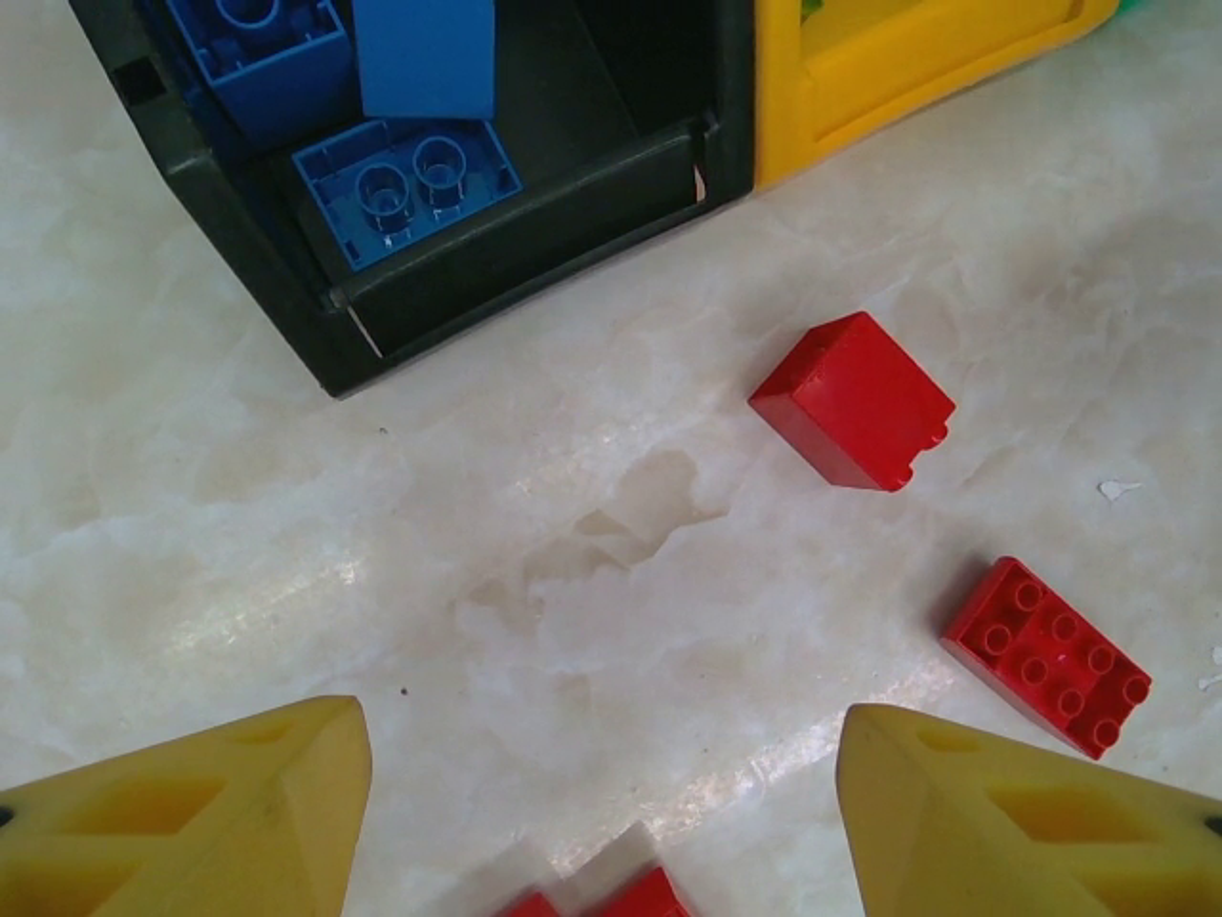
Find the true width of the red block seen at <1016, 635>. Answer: It's about 0.033 metres across.
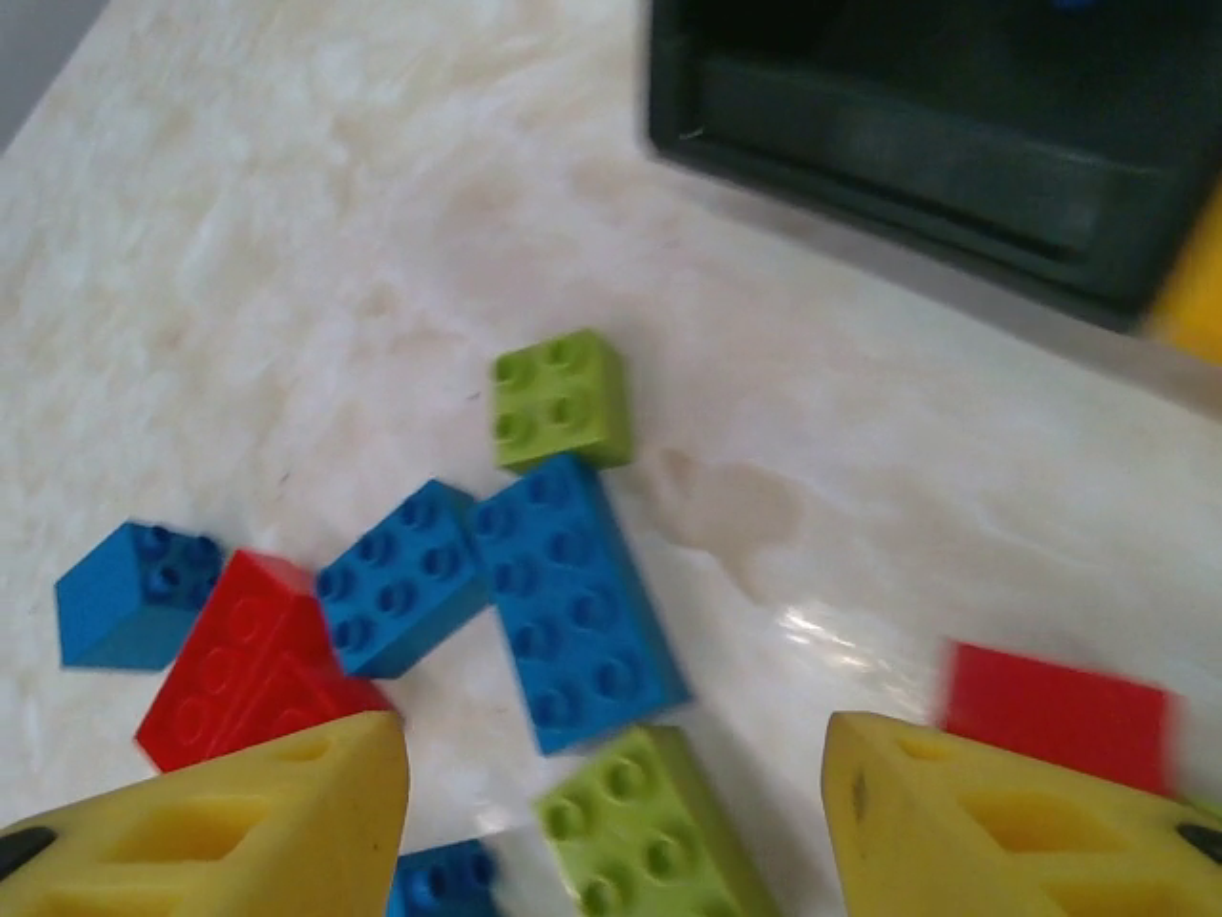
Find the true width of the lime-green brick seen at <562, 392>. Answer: It's about 0.035 metres across.
